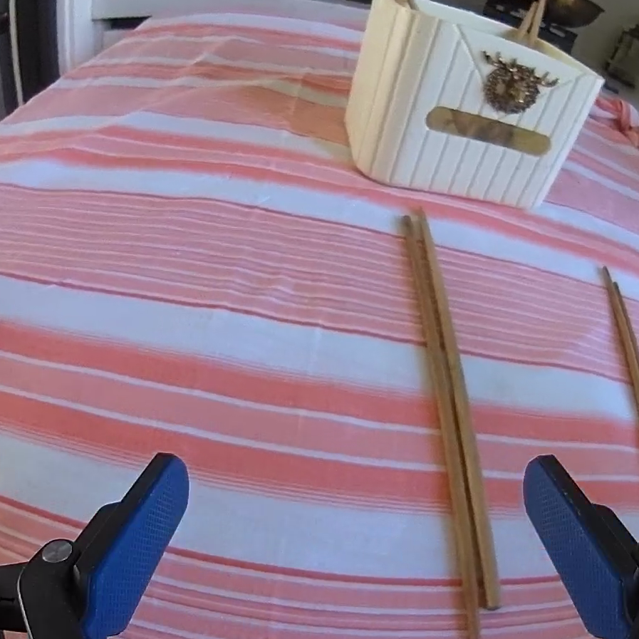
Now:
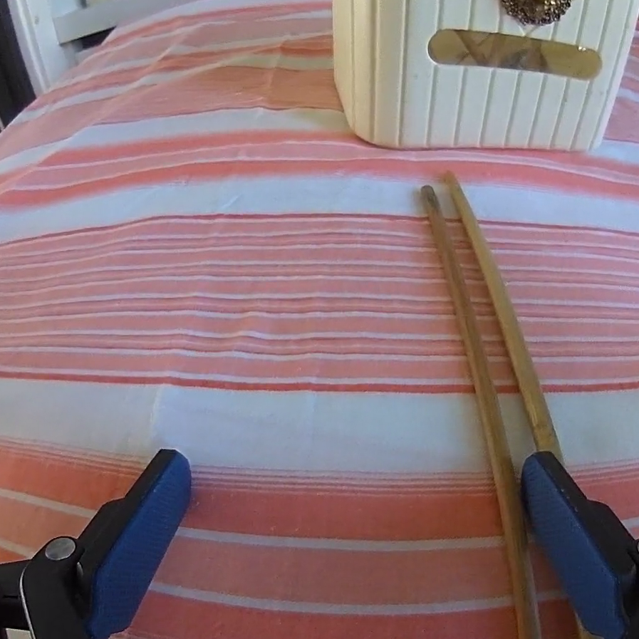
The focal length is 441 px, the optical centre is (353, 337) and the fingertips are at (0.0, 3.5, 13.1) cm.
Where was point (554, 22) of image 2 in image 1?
[520, 113]
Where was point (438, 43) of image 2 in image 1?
[434, 115]
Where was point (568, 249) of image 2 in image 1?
[497, 273]
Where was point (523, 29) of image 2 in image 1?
[496, 115]
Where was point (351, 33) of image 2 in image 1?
[372, 96]
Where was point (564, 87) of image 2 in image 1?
[518, 159]
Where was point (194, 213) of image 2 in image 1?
[235, 201]
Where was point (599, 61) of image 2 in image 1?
[549, 144]
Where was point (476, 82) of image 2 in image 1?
[454, 147]
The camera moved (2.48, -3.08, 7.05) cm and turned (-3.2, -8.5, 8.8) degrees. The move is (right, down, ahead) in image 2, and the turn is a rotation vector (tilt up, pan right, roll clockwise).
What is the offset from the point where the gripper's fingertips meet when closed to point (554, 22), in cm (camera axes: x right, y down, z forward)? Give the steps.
In image 1: (520, 113)
Lens distortion: too large to triangulate
Estimated depth ≈ 15.3 cm
Right of the camera ≈ 9.5 cm
Down from the camera ≈ -14.9 cm
From the fingertips = (right, down, depth) − fingertips = (9.5, -14.9, 15.3) − (0.0, 3.5, 13.1) = (9.5, -18.4, 2.2) cm
If I closed now, would that point be between the fingertips? no
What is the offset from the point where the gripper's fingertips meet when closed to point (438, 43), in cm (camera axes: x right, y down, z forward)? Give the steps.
In image 1: (434, 115)
Lens distortion: too large to triangulate
Estimated depth ≈ 16.4 cm
Right of the camera ≈ 3.8 cm
Down from the camera ≈ -13.3 cm
From the fingertips = (right, down, depth) − fingertips = (3.8, -13.3, 16.4) − (0.0, 3.5, 13.1) = (3.8, -16.8, 3.3) cm
If I closed now, would that point be between the fingertips? no
